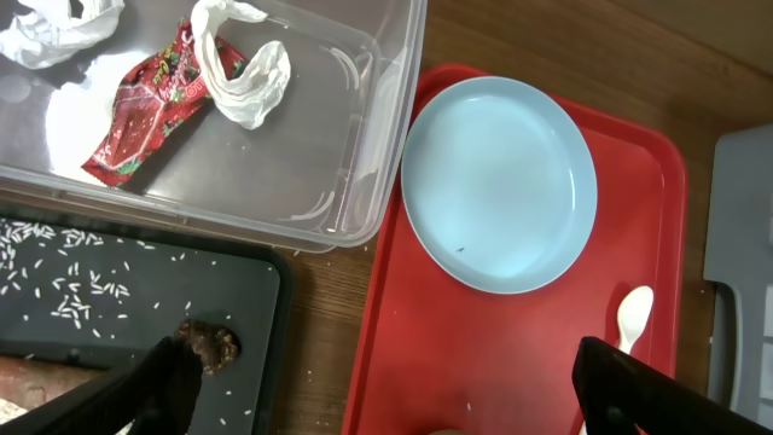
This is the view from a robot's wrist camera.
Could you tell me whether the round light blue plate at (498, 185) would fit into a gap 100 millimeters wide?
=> no
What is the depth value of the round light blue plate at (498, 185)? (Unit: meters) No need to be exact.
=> 0.35 meters from the camera.
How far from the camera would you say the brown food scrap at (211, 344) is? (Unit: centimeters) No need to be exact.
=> 26 centimeters, roughly.
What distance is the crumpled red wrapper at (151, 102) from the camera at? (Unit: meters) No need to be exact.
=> Somewhere near 0.27 meters.
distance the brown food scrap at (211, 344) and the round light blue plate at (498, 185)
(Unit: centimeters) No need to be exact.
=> Around 26 centimeters, point to point.
